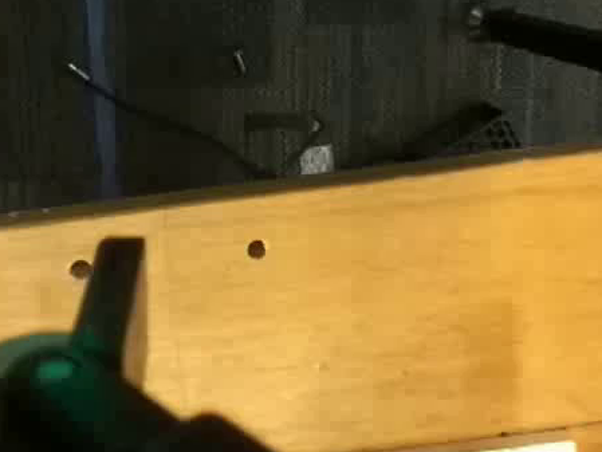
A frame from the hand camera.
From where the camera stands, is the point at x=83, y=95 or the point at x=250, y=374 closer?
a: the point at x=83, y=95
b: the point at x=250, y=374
b
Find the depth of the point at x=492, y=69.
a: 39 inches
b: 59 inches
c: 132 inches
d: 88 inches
b
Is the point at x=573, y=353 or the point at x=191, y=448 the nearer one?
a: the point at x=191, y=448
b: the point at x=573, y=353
a
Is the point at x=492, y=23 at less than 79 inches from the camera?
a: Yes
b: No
a
